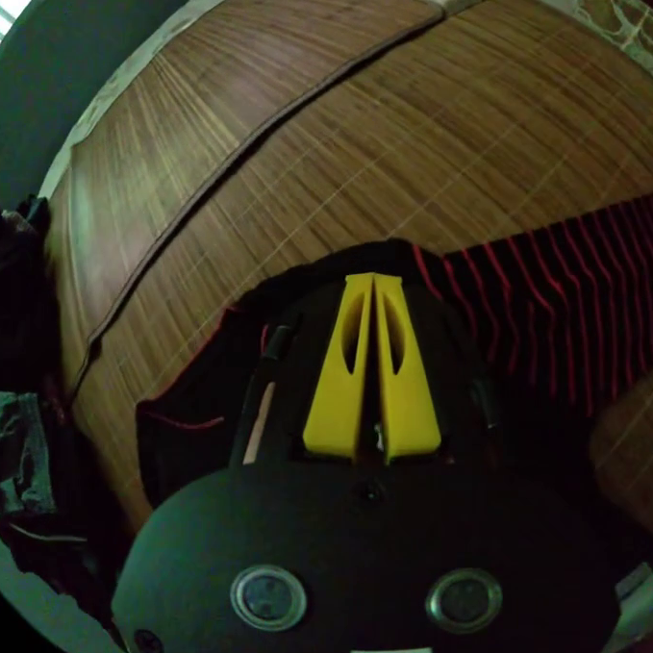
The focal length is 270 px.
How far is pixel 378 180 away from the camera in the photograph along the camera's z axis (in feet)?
0.887

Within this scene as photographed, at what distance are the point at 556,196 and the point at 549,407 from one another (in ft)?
0.765

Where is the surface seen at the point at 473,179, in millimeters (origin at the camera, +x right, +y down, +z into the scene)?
(160, -159, 238)

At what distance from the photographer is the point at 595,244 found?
0.189m

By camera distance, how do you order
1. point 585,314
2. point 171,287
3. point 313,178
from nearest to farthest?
1. point 585,314
2. point 313,178
3. point 171,287

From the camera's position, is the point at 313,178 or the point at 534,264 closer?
the point at 534,264

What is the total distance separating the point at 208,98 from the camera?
1.168 feet

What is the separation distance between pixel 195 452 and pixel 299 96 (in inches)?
20.58

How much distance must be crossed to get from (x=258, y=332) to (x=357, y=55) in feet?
1.396

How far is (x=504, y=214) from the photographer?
0.229 m

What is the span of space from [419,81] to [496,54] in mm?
149

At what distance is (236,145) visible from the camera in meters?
0.326

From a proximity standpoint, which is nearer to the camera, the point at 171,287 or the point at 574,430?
the point at 574,430

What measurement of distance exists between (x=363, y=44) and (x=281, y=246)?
35.6 cm

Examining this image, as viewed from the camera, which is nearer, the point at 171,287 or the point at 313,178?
the point at 313,178

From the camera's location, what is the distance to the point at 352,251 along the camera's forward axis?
26.3 cm

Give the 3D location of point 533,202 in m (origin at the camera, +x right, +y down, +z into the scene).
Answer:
(0.225, -0.130, 0.217)

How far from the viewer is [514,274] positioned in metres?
0.222

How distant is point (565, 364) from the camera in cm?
20.4

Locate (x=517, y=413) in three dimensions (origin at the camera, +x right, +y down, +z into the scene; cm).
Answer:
(18.3, 9.3, 21.9)

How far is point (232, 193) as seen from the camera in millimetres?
330

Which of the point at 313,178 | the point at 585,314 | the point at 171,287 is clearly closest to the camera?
the point at 585,314

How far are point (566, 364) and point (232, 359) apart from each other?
0.371 metres
